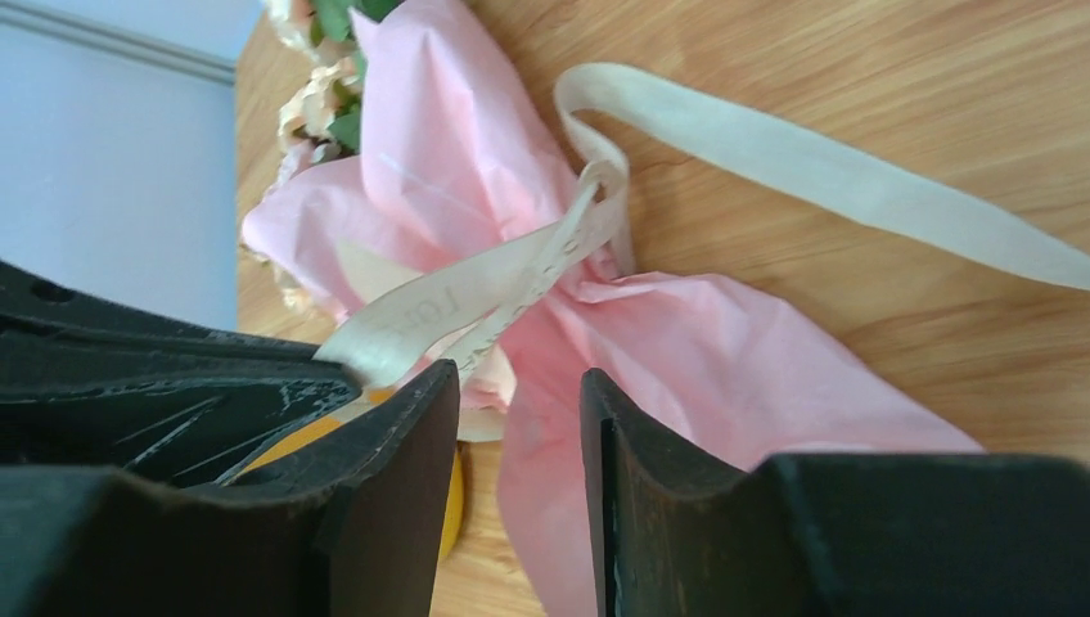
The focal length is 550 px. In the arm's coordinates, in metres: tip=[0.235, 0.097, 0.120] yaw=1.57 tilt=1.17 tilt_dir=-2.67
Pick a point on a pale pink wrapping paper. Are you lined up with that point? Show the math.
Pale pink wrapping paper: pixel (724, 363)
Going straight down, the gripper lands at: (692, 364)
Gap right in the image ~ 0.011 m
Gap up in the image ~ 0.001 m
Image right, in the arm's axes = (cos(yaw), sin(yaw)) = (cos(1.57), sin(1.57)) = (0.001, 1.000)
Image up, in the arm's axes = (-sin(yaw), cos(yaw)) = (-1.000, 0.001)
Move = gap right * image right + gap up * image up = 0.011 * (0.001, 1.000) + 0.001 * (-1.000, 0.001) = (-0.001, 0.011) m
Goal = tip + move = (0.235, 0.097) + (-0.001, 0.011) = (0.234, 0.108) m
Length of the move = sqrt((-0.001)**2 + 0.011**2) = 0.011 m
Lined up (within 0.02 m)? 0.011 < 0.02, so yes
